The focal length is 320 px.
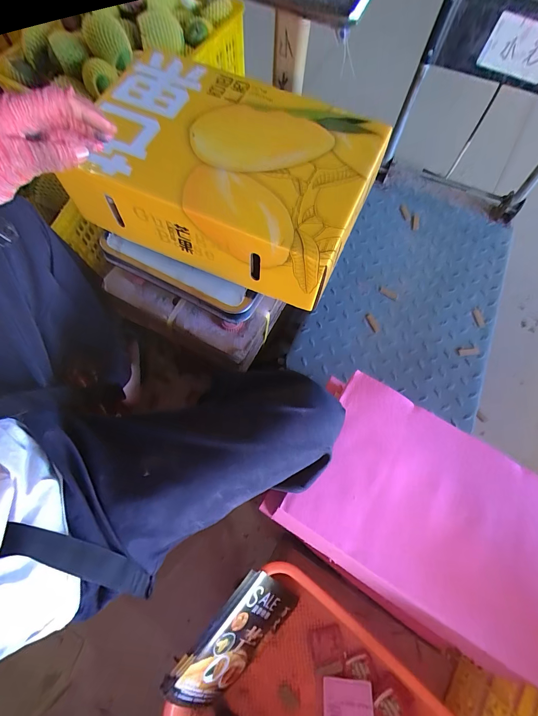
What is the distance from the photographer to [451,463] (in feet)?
1.586

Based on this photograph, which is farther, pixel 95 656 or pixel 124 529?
pixel 95 656

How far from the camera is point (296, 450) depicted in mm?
374

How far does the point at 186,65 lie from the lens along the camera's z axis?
49.7 cm

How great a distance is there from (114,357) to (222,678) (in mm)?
587

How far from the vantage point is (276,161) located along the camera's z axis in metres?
0.529

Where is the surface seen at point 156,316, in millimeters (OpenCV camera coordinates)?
(-214, -79, 612)

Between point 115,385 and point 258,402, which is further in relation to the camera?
point 115,385

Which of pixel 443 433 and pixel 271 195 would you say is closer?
pixel 271 195

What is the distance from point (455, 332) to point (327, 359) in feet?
0.999

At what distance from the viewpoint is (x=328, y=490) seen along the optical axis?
18.82 inches

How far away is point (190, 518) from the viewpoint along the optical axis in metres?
0.377

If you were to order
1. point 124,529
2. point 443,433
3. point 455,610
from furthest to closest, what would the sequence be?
point 443,433, point 455,610, point 124,529

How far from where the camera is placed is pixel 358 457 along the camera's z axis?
1.616 feet

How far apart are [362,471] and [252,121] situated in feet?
1.841

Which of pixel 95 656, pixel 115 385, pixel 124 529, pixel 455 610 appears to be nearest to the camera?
pixel 124 529

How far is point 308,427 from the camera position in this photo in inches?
14.66

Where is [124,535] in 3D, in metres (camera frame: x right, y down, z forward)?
(-0.165, 0.203, 0.368)

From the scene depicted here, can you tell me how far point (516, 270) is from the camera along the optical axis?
92.0cm

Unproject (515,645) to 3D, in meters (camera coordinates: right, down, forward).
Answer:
(0.306, 0.356, 0.399)

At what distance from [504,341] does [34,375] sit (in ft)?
3.388

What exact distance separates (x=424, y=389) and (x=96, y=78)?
974 mm

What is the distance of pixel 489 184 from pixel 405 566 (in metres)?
1.341
